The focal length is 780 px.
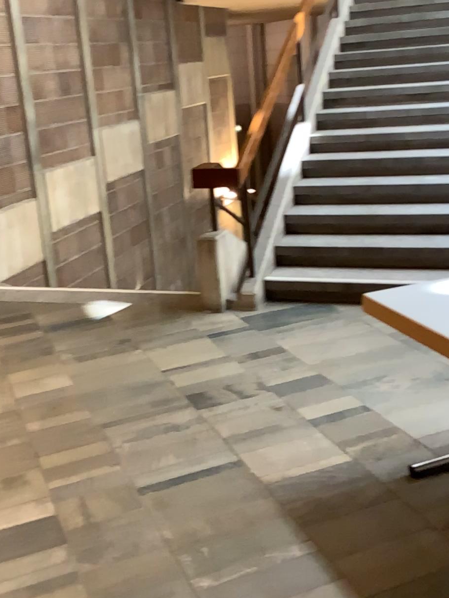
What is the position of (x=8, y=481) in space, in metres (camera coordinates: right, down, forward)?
(-0.88, 0.74, 3.21)

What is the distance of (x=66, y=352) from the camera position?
14.8ft

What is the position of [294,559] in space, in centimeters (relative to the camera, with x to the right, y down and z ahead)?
(23, 85, 261)

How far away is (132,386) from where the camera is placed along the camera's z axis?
13.2 ft

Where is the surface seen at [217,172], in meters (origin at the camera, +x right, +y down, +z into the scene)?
(-0.04, -0.81, 4.94)

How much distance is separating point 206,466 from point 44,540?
0.71 meters

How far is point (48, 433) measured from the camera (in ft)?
11.8

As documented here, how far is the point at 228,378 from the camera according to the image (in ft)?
13.3

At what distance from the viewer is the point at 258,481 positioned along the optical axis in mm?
3079

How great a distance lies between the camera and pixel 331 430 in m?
3.44

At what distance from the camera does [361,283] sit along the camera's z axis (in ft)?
16.2

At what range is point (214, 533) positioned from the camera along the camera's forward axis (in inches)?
109

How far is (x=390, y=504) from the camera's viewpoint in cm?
287
